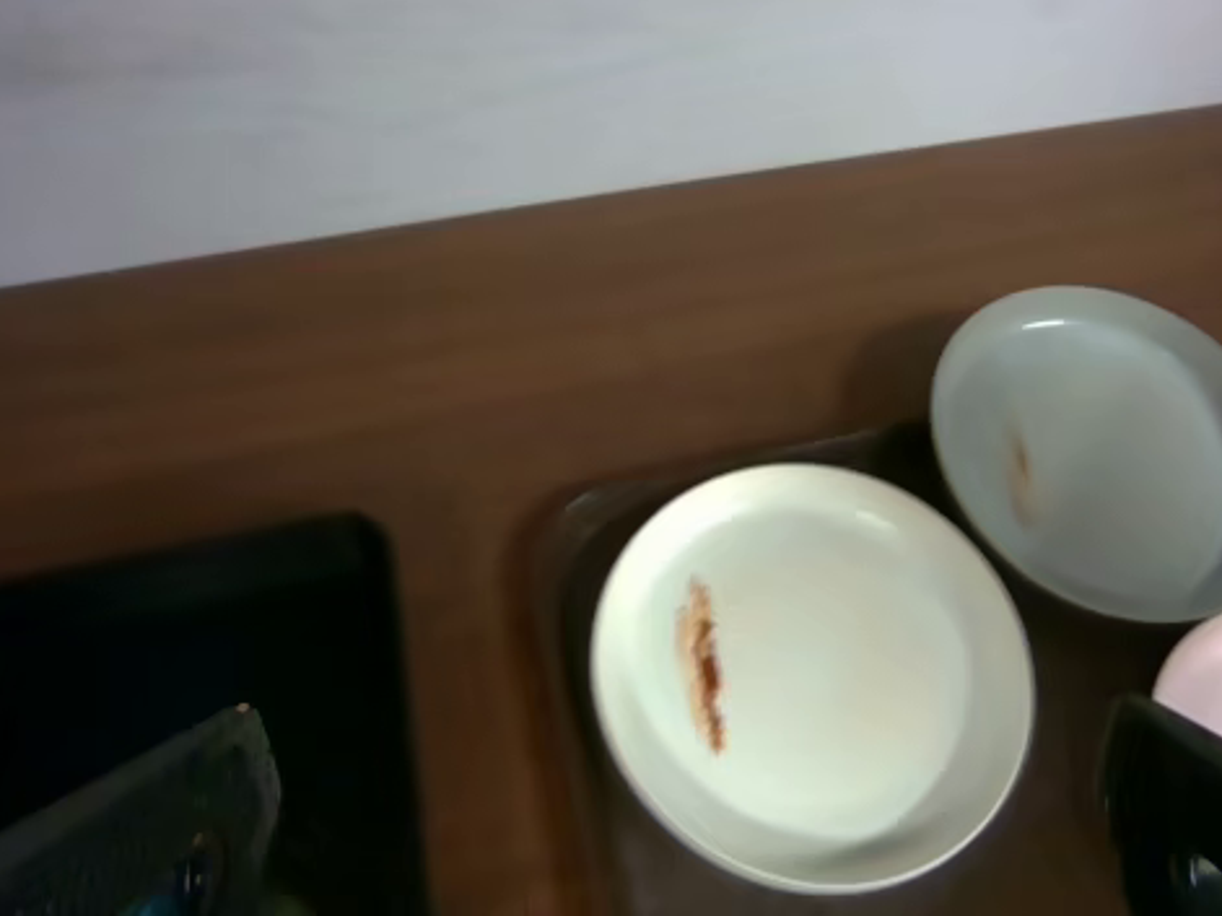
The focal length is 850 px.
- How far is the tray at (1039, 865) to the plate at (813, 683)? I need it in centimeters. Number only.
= 11.4
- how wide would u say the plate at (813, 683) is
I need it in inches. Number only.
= 7.3
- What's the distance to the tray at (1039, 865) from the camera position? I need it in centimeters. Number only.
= 33.8
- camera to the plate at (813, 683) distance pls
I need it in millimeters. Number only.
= 373
